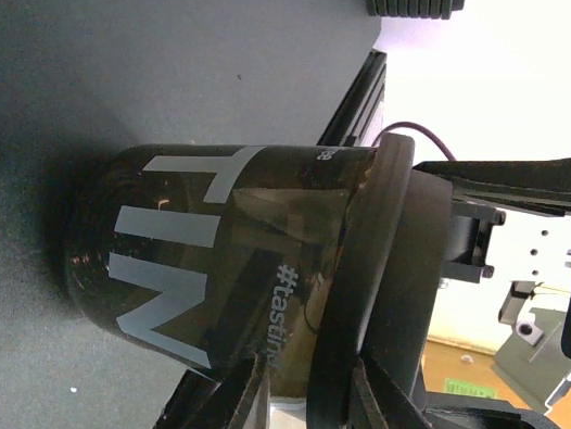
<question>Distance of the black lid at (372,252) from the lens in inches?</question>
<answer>3.4in</answer>
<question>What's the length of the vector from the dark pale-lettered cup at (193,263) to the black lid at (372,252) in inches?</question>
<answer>1.7in</answer>
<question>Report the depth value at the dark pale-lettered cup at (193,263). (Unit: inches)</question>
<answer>4.1in</answer>
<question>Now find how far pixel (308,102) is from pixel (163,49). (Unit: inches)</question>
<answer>7.0in</answer>
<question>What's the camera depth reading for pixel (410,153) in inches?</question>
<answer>4.0in</answer>
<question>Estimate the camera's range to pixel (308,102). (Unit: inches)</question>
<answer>12.6in</answer>
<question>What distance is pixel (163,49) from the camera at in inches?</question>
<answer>6.2in</answer>
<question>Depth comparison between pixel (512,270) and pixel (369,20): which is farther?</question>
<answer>pixel (369,20)</answer>
